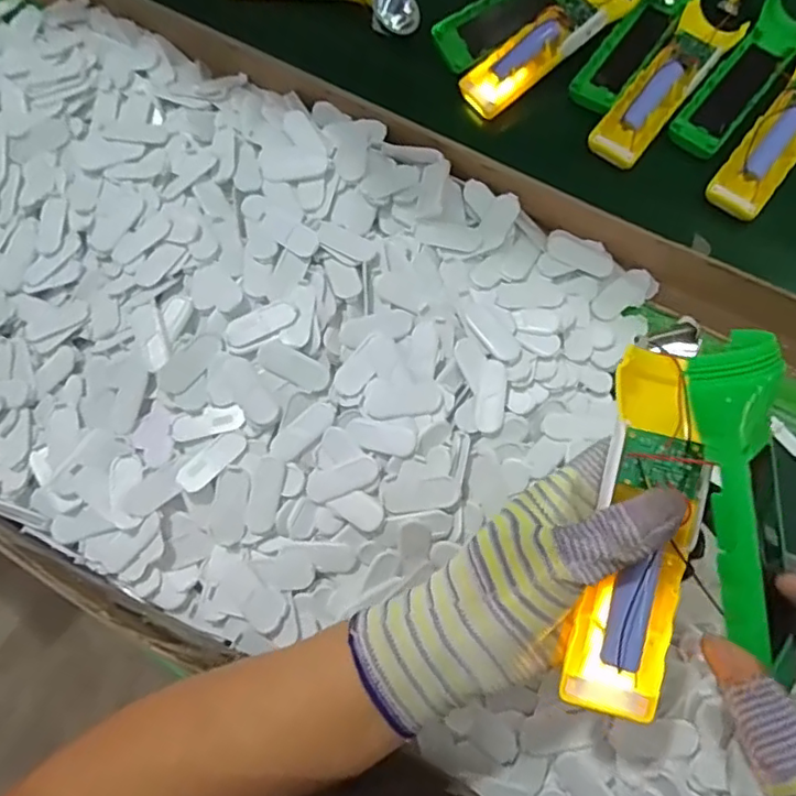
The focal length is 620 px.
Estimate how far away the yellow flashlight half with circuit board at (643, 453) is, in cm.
27.6
